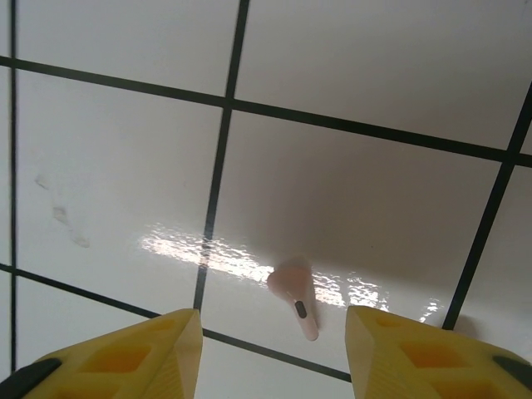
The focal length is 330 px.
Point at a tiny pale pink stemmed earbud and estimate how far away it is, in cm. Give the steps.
Pixel: (294, 296)
Edge pixels: (279, 263), (319, 315)
Apparent span = sqrt((319 - 279)^2 + (315 - 263)^2) = 66 px
Actual span: about 2.7 cm
Depth = focal length * actual span / apparent span = 330 * 2.7 / 66 = 13.5 cm
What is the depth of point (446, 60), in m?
0.106
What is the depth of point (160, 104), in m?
0.130
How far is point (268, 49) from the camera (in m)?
0.117
